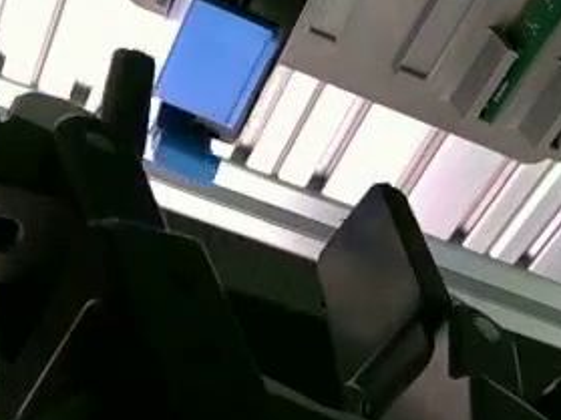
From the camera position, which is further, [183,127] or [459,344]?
[183,127]

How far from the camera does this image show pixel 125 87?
0.428 ft

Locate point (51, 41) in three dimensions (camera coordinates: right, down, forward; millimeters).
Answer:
(-100, -74, 339)

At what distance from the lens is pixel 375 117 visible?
0.369 metres

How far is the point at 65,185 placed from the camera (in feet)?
0.340

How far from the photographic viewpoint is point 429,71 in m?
0.342

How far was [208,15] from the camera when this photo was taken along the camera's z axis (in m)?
0.176

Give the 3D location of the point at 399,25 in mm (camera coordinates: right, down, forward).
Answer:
(48, -77, 337)

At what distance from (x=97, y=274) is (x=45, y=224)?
0.018 metres

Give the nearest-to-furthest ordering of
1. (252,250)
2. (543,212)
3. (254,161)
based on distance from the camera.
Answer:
(254,161), (543,212), (252,250)

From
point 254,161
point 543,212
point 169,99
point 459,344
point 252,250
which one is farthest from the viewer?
point 252,250

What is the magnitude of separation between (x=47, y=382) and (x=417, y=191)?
12.45 inches

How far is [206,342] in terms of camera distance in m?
0.081

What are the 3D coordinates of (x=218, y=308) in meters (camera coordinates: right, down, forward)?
(-0.007, 0.011, 0.087)

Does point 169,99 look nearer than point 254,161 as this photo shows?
Yes

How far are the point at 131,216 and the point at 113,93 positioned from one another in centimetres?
3.5

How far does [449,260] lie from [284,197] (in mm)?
93

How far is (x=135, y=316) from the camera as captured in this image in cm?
8.0

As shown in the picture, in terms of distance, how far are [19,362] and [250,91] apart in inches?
4.04

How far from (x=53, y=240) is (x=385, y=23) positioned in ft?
0.843

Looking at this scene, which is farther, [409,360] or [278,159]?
[278,159]

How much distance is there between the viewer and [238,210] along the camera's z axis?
1.281ft

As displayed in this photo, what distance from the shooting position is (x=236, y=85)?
0.186 meters
